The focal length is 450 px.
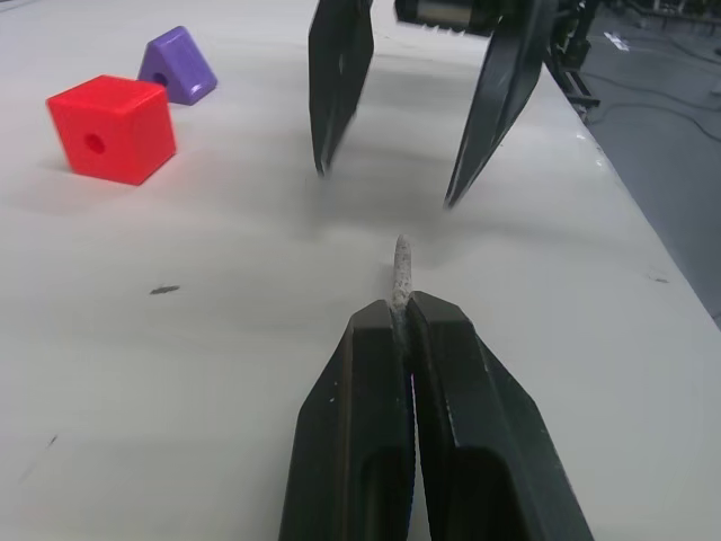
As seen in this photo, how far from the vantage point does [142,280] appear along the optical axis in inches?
5.15

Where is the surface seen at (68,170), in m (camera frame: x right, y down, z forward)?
(-0.114, -0.038, 0.171)

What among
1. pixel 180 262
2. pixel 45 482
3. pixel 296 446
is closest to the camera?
pixel 296 446

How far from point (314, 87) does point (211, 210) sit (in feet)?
0.188

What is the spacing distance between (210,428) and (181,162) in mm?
122

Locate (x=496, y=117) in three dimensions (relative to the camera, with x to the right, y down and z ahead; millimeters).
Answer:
(37, -42, 122)

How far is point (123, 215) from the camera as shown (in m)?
0.153

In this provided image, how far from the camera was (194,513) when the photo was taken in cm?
8.6

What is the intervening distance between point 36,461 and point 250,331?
0.052m

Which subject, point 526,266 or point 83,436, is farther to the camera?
point 526,266

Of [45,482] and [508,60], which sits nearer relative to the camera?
[45,482]

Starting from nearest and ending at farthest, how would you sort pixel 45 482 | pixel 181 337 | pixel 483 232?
pixel 45 482 < pixel 181 337 < pixel 483 232

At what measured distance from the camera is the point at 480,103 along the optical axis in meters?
0.124

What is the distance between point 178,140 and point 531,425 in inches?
7.32

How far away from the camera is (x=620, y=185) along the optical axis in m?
0.198

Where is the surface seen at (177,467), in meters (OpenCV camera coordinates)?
(-0.038, 0.041, 0.092)

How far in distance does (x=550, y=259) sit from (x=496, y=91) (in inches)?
2.44

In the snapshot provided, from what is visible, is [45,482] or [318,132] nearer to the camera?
[45,482]

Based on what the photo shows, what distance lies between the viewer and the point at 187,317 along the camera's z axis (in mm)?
122

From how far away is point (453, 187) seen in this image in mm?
127

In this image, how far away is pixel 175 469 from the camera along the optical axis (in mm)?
92

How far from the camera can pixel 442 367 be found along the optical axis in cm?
7.0
